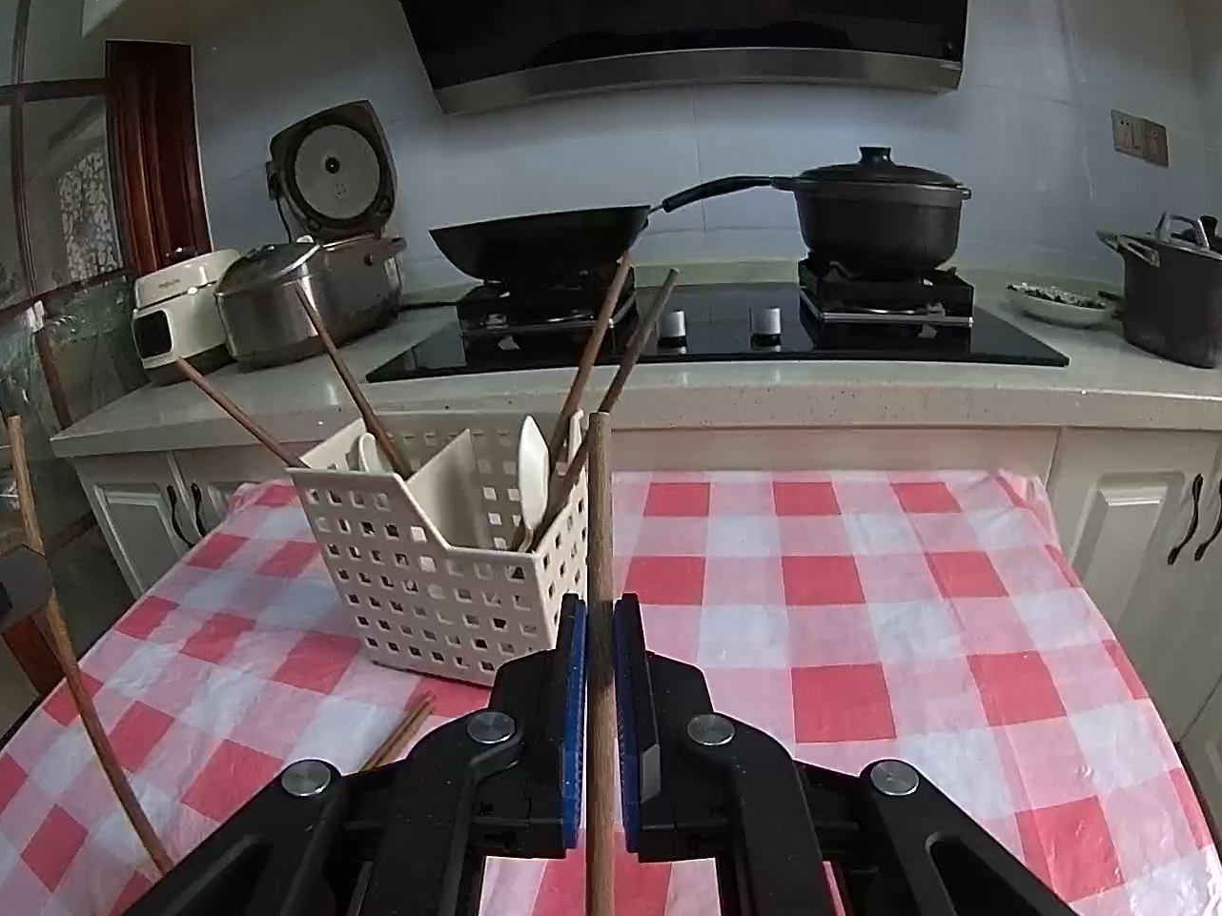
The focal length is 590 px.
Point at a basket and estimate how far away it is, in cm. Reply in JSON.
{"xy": [437, 608], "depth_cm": 30.8}
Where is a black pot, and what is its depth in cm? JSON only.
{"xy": [877, 216], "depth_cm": 58.8}
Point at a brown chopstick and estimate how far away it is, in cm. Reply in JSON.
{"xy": [416, 716], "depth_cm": 31.3}
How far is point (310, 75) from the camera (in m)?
0.945
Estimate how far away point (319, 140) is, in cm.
89.6
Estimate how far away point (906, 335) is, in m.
0.594
